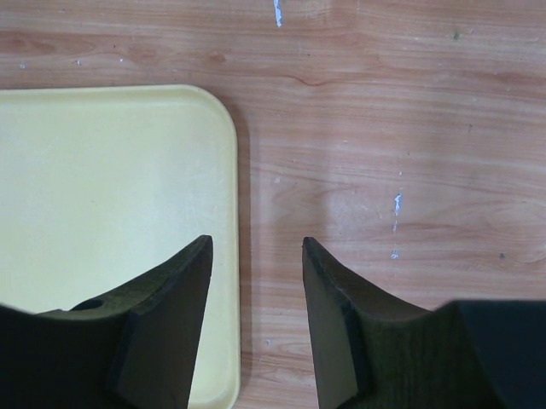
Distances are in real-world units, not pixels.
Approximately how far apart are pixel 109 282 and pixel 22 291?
0.218 feet

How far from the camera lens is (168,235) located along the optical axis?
8.58 inches

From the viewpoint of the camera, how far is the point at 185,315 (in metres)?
0.10

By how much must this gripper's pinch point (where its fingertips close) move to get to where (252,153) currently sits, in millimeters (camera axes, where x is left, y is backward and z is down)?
(5, -61, -50)

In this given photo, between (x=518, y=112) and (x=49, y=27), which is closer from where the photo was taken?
(x=518, y=112)

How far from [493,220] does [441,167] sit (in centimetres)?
4.6

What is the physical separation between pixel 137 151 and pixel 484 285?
236 mm

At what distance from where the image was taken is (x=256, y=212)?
213 mm

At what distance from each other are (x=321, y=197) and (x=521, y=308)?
17.6 centimetres

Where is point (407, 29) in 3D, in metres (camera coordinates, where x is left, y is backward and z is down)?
(-0.081, -0.194, -0.102)

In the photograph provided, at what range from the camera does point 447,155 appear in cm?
19.9

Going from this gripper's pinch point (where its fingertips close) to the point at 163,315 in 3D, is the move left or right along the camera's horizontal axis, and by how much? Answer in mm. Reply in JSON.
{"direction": "left", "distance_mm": 20}

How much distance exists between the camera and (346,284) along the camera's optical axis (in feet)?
0.30

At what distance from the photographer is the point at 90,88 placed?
0.21m

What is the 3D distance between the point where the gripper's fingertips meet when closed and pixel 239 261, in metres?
0.07

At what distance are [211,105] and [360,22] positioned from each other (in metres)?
0.10

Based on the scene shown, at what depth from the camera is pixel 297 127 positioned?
0.21 m

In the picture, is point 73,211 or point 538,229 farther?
point 73,211

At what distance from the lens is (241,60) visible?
0.20m

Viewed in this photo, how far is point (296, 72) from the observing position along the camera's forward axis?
203 millimetres

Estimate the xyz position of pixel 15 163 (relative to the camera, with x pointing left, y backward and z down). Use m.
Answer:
(0.173, -0.223, -0.027)

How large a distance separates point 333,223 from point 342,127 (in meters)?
0.06

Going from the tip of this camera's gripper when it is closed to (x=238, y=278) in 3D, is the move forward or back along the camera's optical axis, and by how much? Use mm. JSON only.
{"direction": "forward", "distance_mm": 67}

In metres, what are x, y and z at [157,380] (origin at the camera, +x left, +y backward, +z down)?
(0.027, -0.077, 0.042)
